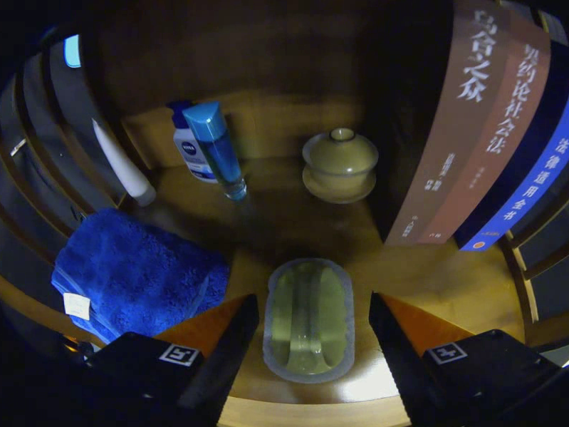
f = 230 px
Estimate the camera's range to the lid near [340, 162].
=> 22.1 cm.
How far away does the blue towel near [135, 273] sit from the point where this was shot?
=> 16.9 cm.
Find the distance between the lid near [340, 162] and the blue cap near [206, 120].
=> 13.7 cm.
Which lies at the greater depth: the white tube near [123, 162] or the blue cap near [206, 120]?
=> The white tube.
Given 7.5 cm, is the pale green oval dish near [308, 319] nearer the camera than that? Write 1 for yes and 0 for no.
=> 0
